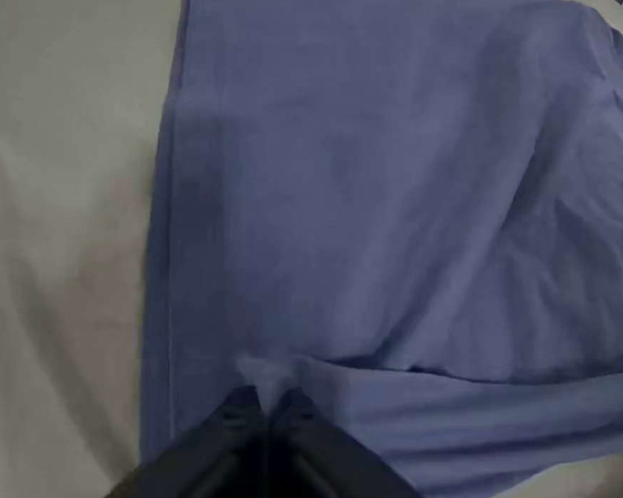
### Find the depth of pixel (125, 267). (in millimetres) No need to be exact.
~135 mm.

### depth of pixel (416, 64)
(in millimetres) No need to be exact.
~241 mm.

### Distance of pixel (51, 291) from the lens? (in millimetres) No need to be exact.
~121 mm.

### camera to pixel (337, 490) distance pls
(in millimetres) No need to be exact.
~68 mm.

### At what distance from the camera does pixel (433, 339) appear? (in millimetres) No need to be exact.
~166 mm.

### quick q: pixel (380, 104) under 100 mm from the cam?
No.

